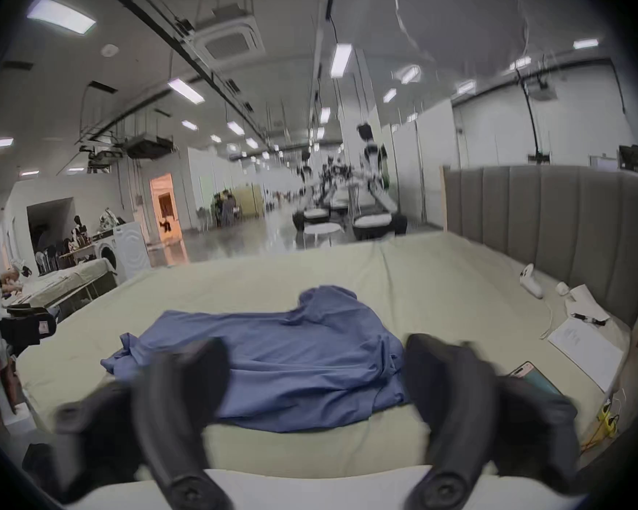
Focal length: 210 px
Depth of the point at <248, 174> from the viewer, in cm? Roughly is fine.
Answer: around 752 centimeters
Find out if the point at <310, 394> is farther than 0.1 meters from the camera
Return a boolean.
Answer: true
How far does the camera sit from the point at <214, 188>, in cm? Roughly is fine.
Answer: around 746 centimeters
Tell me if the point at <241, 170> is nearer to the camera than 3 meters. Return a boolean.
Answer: false
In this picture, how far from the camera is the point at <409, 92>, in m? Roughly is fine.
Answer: around 6.56 meters
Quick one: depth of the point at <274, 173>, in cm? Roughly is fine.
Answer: around 762 centimeters
